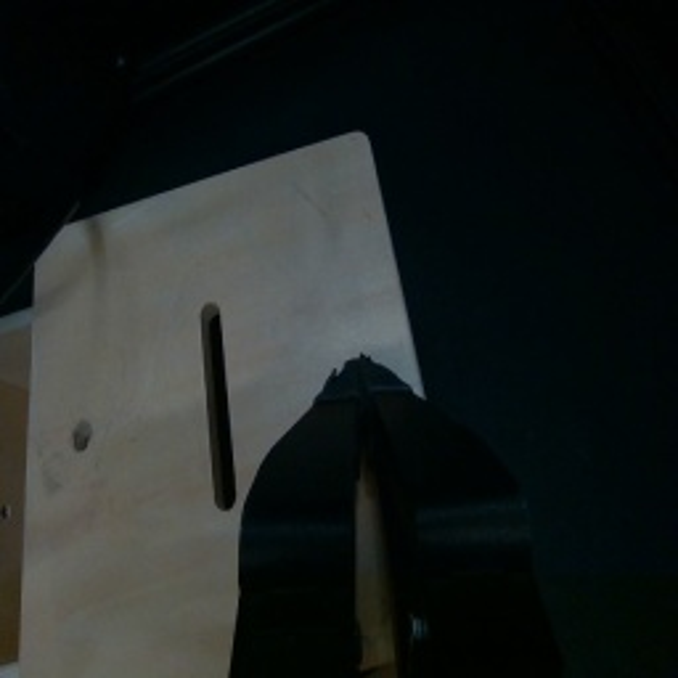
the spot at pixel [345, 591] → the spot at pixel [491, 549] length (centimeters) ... 2.6
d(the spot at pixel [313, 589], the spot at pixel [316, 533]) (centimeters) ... 0.7
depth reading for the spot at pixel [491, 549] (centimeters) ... 7.2
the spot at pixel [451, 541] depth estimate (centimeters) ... 7.2
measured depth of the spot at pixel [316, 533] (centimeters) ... 7.1
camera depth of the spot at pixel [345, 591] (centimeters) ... 7.1
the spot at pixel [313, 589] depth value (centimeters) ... 7.1
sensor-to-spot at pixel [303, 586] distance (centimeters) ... 7.1
